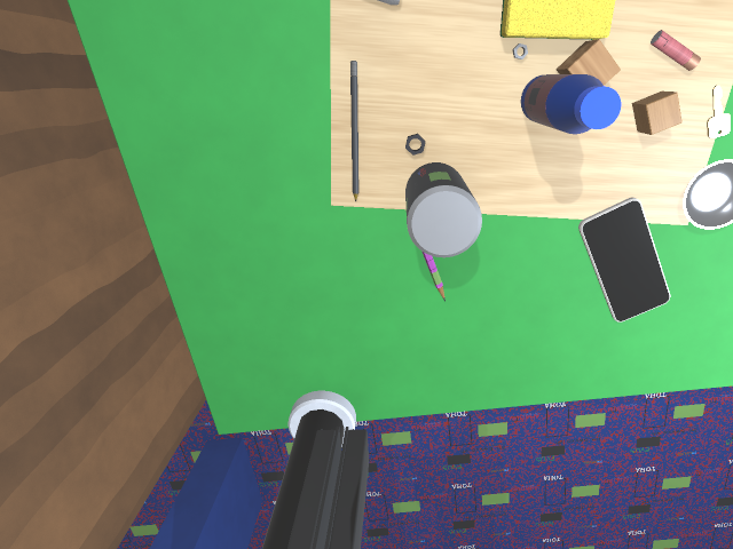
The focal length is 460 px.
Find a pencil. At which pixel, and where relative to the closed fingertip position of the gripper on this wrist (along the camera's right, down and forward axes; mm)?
(434, 273), offset (86, -36, 438)

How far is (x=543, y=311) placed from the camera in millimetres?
556

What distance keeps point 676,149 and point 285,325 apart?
0.493m

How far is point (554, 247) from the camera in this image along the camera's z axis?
52.1 centimetres

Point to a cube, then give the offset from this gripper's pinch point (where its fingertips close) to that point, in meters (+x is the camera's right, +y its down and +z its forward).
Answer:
[591,62], offset (0.215, -0.234, 0.312)

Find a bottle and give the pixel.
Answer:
[570, 102]

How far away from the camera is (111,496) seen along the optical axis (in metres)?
0.535

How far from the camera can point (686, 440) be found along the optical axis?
144.4cm

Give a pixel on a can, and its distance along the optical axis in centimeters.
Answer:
(441, 211), 38.9 centimeters

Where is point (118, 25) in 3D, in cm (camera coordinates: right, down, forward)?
(-23.7, -24.0, 46.5)

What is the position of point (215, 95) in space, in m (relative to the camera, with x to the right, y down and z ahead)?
(-0.152, -0.183, 0.484)

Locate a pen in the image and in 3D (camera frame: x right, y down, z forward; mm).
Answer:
[354,127], at (-11, -152, 478)

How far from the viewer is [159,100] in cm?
49.0

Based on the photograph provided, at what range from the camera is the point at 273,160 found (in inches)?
19.92

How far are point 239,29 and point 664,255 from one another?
1.728ft

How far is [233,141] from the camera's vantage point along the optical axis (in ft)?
1.643

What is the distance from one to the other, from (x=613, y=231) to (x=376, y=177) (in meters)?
0.276

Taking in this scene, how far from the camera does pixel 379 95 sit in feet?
1.542

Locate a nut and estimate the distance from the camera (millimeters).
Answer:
(422,146), 477 millimeters

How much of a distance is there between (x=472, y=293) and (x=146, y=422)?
1.454 feet
